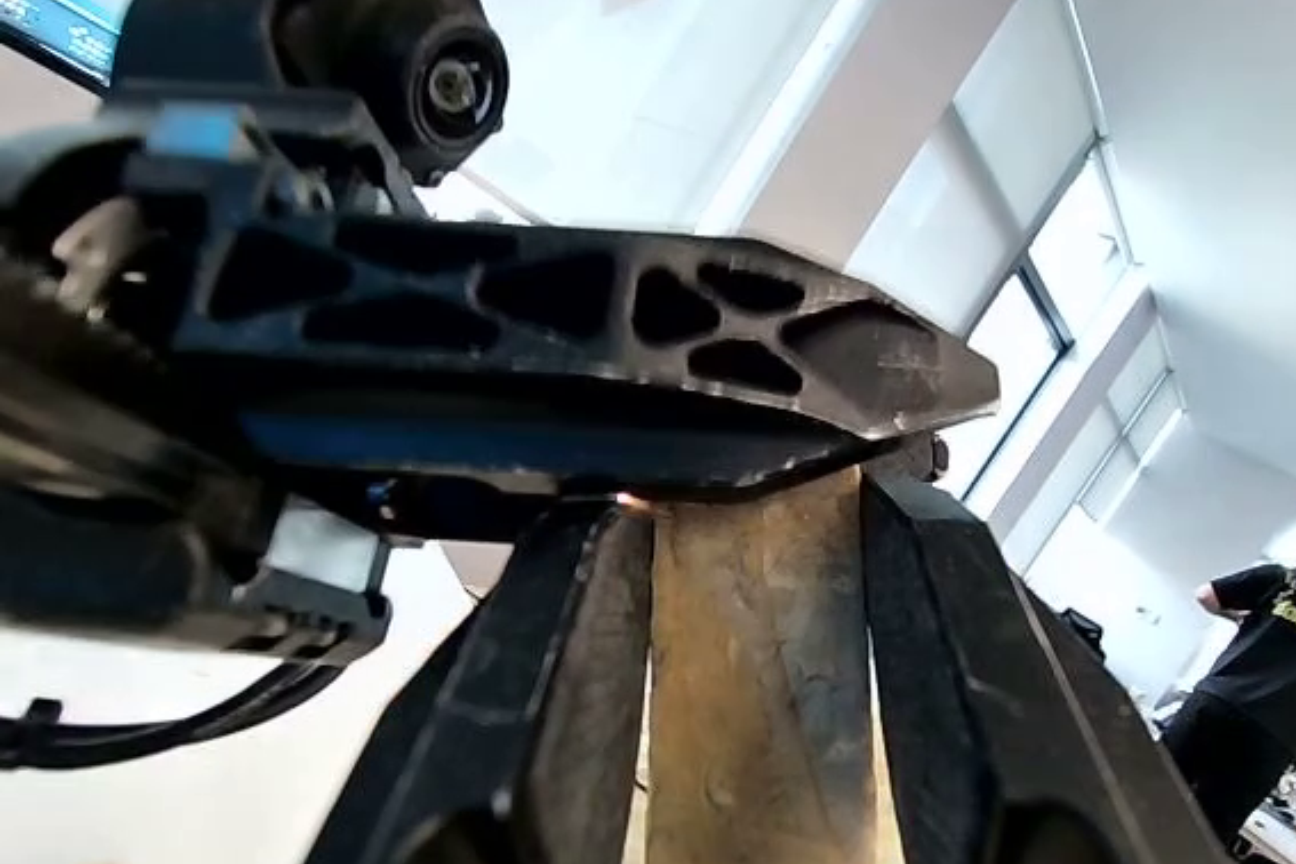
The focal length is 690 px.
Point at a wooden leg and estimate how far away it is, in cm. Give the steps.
Pixel: (760, 862)
Edges: (652, 733), (869, 733)
Size in the image = 869 - 652 = 217 px
Actual size ≈ 2.8 cm
Depth = focal length · actual size / size in the image = 690 · 2.8 / 217 = 8.9 cm
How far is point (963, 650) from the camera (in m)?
0.060
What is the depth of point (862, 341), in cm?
8.7
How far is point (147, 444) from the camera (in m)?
0.081
